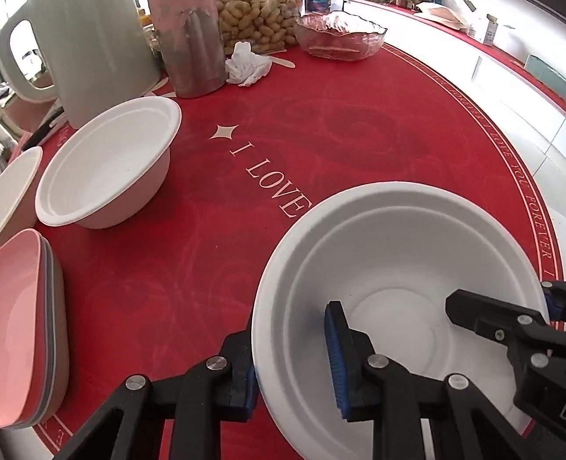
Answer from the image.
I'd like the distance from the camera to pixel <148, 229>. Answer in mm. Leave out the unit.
168
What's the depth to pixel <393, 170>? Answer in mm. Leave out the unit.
183
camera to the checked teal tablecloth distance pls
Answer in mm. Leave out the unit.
Not in view
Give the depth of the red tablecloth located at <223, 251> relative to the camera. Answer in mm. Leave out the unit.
155
